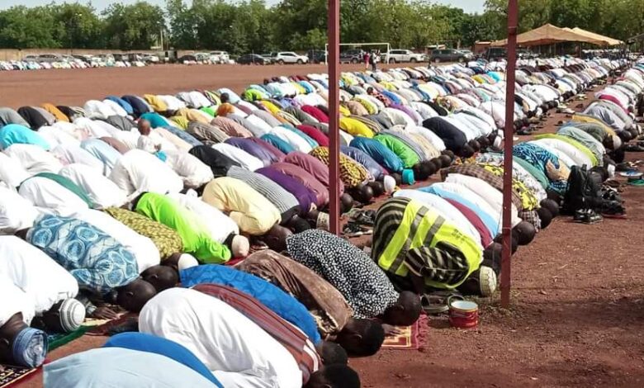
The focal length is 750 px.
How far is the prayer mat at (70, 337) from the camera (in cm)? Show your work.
Edge pixels: (48, 339), (89, 329)
Actual size ≈ 30.0 cm
Apparent size = √((89 - 48)² + (339 - 329)²) = 42 px
Distance from the camera = focal length × actual size / apparent size = 750 × 30.0 / 42 = 535.7 cm
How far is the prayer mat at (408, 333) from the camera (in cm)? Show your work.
Edge pixels: (382, 347), (427, 322)
Actual size ≈ 37.4 cm
Apparent size = √((427 - 382)² + (347 - 322)²) = 51 px
Distance from the camera = focal length × actual size / apparent size = 750 × 37.4 / 51 = 550.0 cm
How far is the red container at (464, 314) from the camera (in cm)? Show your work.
Edge pixels: (448, 314), (479, 314)
Actual size ≈ 22.9 cm
Apparent size = 479 - 448 = 31 px
Distance from the camera = focal length × actual size / apparent size = 750 × 22.9 / 31 = 554.0 cm
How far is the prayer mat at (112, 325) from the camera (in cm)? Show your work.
Edge pixels: (85, 334), (138, 325)
Actual size ≈ 39.8 cm
Apparent size = √((138 - 85)² + (334 - 325)²) = 54 px
Distance from the camera = focal length × actual size / apparent size = 750 × 39.8 / 54 = 552.8 cm
